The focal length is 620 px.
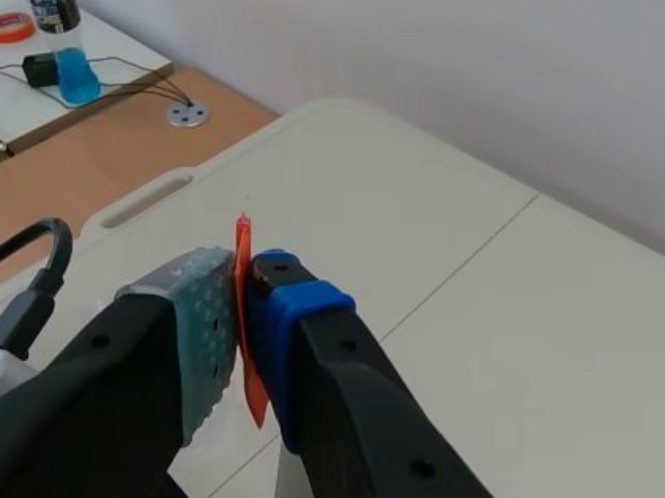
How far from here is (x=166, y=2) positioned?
1.082 meters

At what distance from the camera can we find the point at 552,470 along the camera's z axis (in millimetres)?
418

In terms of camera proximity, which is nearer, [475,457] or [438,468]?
[438,468]

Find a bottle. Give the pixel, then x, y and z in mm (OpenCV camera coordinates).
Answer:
[60, 41], at (-449, -343, 996)

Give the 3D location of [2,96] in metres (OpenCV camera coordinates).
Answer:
(-0.583, -0.269, 1.058)

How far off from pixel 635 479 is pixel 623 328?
12.6 cm

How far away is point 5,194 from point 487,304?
0.746m

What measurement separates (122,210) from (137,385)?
1.740 ft

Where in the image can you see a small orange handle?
(256, 391)

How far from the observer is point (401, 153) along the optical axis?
2.107 feet

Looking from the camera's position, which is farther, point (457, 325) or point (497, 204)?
point (497, 204)

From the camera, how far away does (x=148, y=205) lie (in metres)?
0.598

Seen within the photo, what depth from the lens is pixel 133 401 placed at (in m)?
0.088

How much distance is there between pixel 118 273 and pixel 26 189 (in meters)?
0.493

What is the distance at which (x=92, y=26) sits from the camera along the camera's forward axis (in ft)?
4.040

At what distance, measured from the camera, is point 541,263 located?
54.3cm

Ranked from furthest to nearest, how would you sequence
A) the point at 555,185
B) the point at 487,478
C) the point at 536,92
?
the point at 555,185 → the point at 536,92 → the point at 487,478

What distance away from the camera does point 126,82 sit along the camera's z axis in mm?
1093

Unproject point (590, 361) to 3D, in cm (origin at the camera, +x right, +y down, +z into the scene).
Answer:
(19.6, 8.6, 47.7)
